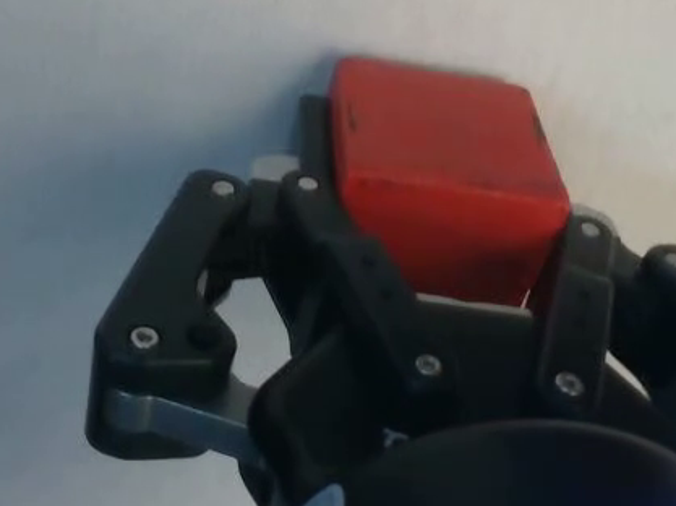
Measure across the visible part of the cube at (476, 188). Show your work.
Physical size: about 5.1 cm
Edge pixels: (334, 166), (570, 203)
Size in pixels = sqrt((570 - 334)^2 + (203 - 166)^2) = 239 px
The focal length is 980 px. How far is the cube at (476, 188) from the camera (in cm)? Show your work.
Depth = focal length * physical size / size in pixels = 980 * 5.1 / 239 = 20.9 cm
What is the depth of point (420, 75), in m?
0.24
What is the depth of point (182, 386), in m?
0.16
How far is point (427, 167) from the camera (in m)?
0.21
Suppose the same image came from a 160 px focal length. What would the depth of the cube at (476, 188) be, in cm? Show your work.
Depth = focal length * physical size / size in pixels = 160 * 5.1 / 239 = 3.4 cm
